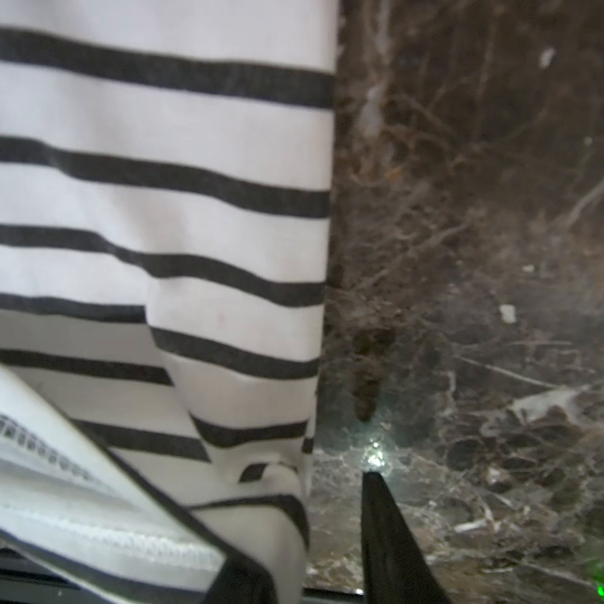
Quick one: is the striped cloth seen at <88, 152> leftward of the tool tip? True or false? True.
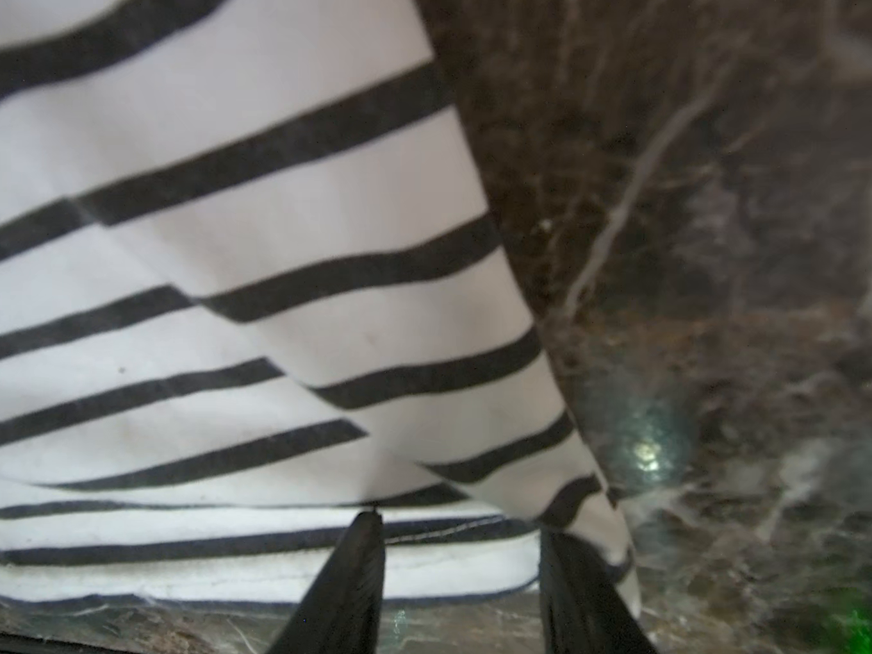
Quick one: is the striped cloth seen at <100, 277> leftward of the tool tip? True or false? True.
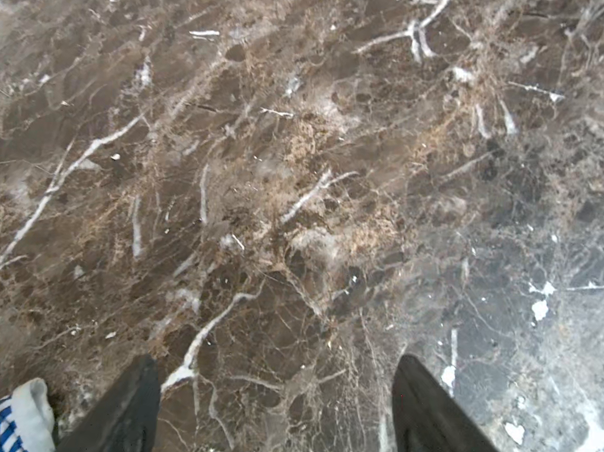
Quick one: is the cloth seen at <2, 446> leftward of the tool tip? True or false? True.
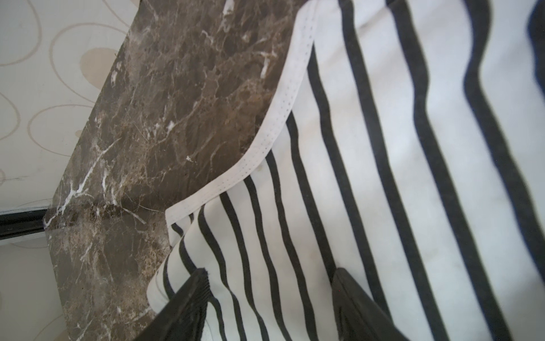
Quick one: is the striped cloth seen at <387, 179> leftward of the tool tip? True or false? False.
